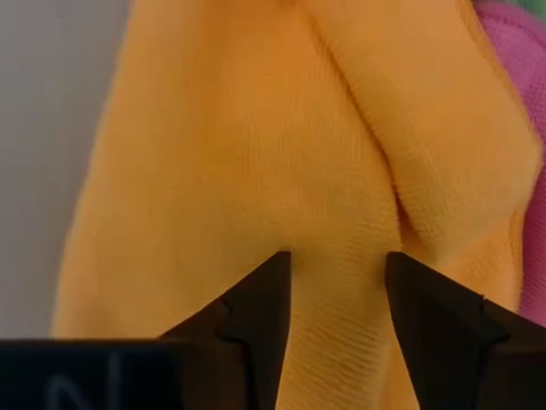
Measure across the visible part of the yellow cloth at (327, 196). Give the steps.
Real size ≈ 14.2 cm
Endpoints: (92, 160), (520, 227)
Apparent size = sqrt((520 - 92)^2 + (227 - 160)^2) = 433 px
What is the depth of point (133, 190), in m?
0.112
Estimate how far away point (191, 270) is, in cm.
11.4
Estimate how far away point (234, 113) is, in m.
0.110
